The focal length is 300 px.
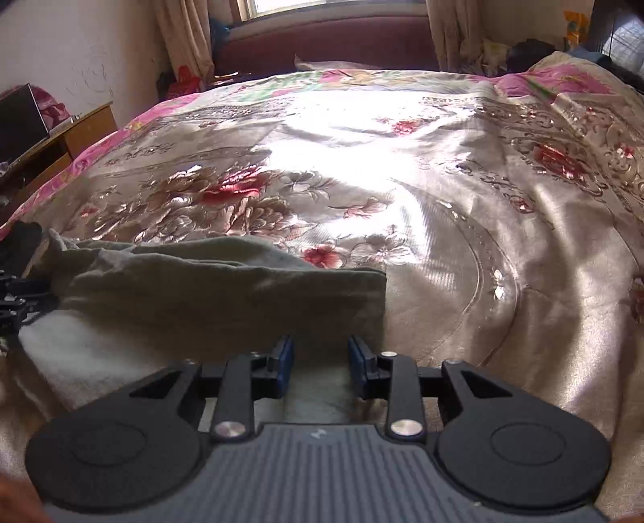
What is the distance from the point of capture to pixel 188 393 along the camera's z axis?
0.071m

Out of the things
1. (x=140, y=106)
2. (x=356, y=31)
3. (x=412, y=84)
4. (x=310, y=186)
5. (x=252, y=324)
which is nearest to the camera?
(x=252, y=324)

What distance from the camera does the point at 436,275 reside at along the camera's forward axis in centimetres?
20.6

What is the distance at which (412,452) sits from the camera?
49mm

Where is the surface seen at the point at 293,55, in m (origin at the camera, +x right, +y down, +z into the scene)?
(-0.176, -1.497, 1.682)

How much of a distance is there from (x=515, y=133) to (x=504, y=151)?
84mm

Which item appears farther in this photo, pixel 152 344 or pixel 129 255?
pixel 129 255

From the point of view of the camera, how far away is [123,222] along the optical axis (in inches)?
13.57

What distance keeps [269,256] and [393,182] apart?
0.619 feet

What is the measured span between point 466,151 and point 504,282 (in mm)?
259

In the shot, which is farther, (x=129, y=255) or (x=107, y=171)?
(x=107, y=171)

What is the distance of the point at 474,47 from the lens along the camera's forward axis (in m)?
1.272

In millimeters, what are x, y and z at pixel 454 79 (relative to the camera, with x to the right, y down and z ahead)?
(414, -586, 707)

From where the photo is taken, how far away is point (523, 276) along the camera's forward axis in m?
0.192

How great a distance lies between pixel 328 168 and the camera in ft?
1.167

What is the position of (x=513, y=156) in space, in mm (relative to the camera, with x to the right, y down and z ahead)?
(290, -171, 353)

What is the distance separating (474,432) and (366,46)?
2.118 metres

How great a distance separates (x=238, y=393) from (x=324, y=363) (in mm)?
82

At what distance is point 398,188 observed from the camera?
0.305 meters

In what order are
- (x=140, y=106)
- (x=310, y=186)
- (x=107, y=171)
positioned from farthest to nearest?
(x=140, y=106) > (x=107, y=171) > (x=310, y=186)

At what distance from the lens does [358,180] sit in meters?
0.325

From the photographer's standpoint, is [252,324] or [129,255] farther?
[129,255]

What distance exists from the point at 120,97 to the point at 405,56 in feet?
6.931
